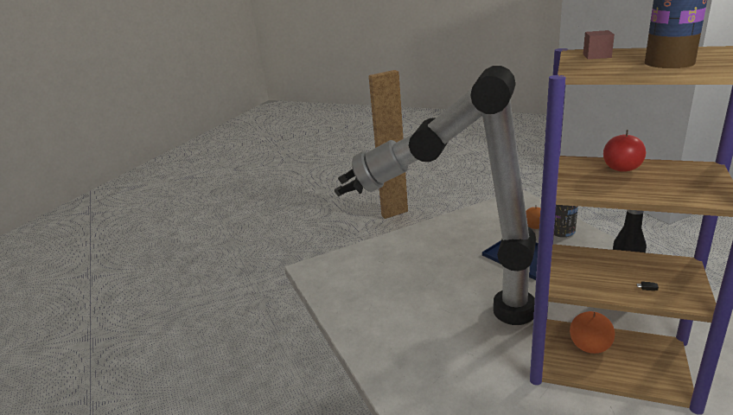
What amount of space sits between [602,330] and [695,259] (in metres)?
0.198

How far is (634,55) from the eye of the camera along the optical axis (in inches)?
30.02

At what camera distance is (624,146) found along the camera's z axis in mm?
807

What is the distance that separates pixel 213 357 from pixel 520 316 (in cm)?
136.4

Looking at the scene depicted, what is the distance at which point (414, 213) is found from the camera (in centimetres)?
290.8

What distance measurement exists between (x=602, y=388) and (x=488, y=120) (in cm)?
50.2

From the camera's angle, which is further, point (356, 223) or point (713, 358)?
point (356, 223)

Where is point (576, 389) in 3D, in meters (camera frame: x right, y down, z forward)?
(0.368, 0.318, 0.929)

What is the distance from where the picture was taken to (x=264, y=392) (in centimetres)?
185.2

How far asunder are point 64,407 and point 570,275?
1.819 metres

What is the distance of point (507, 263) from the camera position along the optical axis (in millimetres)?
1031

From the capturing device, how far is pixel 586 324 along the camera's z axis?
3.154 feet

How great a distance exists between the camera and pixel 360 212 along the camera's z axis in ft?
9.764

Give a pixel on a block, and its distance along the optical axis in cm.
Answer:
(598, 44), 75.8 cm

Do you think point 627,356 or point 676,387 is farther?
point 627,356

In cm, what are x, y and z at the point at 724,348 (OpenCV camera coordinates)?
(66.1, 26.1, 98.0)

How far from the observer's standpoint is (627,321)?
106.9 centimetres

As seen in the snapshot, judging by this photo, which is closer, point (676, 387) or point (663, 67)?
point (663, 67)
